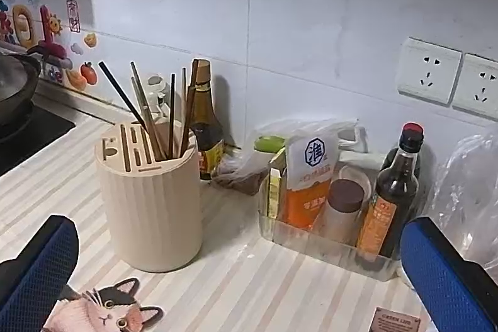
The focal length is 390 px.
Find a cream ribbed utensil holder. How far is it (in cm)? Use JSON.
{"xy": [153, 200], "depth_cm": 49.1}
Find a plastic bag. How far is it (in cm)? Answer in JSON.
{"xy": [487, 191], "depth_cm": 46.0}
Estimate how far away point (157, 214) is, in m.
0.504
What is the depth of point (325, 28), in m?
0.587
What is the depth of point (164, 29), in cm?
74.1
